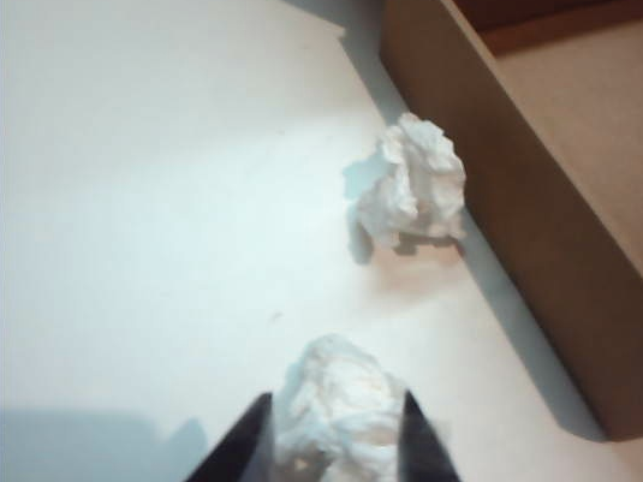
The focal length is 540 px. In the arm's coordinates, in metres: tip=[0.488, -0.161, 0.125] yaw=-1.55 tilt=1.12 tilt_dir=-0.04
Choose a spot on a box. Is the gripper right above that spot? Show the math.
Box: at (582, 42)
Spot straight below the gripper: (325, 463)
Gap right in the picture ≈ 0.115 m
Gap up in the picture ≈ 0.203 m
Picture right, in the arm's axes = (cos(yaw), sin(yaw)) = (cos(-1.55), sin(-1.55)) = (0.021, -1.000)
Picture up, in the arm's axes = (-sin(yaw), cos(yaw)) = (1.000, 0.021)
Move = gap right · picture right + gap up · picture up = 0.115 · (0.021, -1.000) + 0.203 · (1.000, 0.021) = (0.205, -0.111) m
Target = tip + move = (0.488, -0.161) + (0.205, -0.111) = (0.693, -0.272) m
Length of the move = √(0.205² + (-0.111)²) = 0.233 m
Lined up (within 0.02 m)? 0.233 ≥ 0.02, so no
